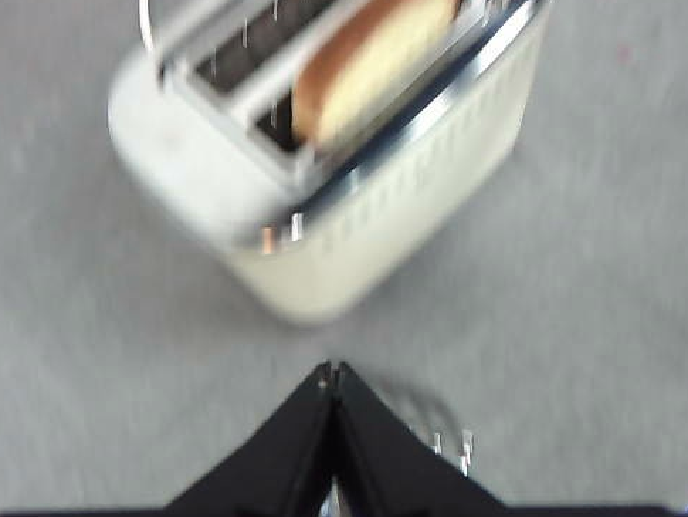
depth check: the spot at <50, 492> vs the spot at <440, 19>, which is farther It would be the spot at <50, 492>.
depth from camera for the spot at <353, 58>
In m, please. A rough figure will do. Its depth is about 0.30 meters.
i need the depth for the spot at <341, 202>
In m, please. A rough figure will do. 0.32 meters.
